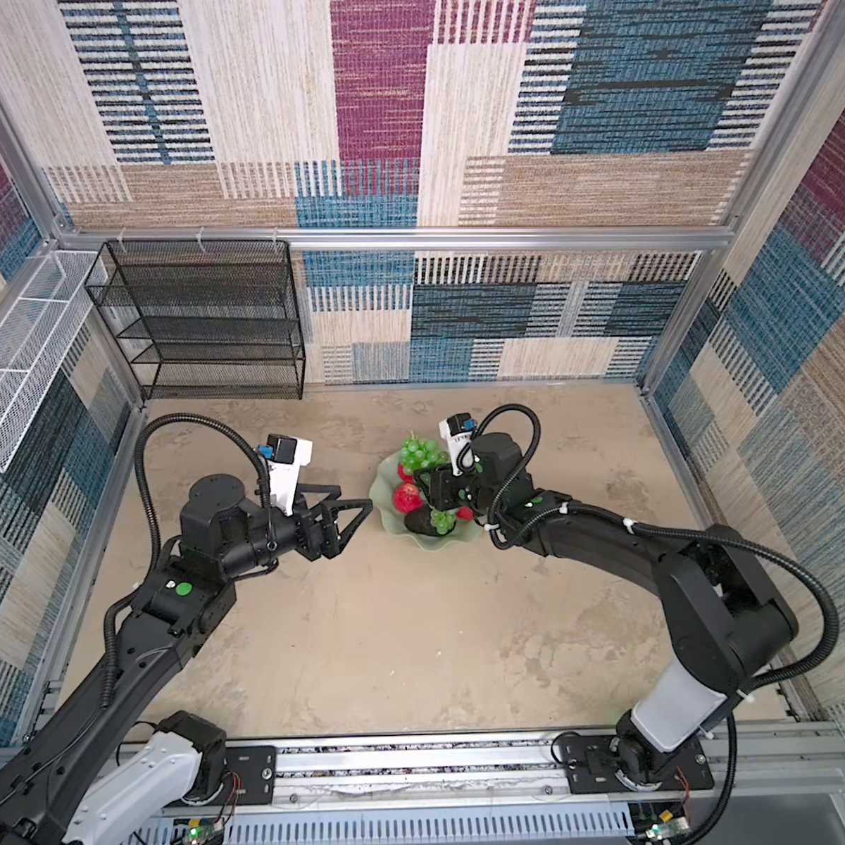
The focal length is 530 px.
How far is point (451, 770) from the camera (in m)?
0.76
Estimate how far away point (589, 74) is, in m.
0.78
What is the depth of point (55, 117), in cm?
81.3
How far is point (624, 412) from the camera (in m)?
1.19
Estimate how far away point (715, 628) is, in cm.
46.9
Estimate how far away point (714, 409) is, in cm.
104.1
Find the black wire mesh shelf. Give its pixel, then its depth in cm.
(184, 318), 112.5 cm
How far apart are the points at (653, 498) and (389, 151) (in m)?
0.80
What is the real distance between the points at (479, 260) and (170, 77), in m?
0.59
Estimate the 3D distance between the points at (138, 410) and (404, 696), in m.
0.88
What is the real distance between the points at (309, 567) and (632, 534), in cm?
56.2
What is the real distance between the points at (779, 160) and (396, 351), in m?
0.73
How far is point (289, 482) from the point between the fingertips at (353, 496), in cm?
11.1
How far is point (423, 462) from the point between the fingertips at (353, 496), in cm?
21.6
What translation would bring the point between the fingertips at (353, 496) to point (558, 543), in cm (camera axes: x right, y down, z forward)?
25.0, 5.0, -6.1
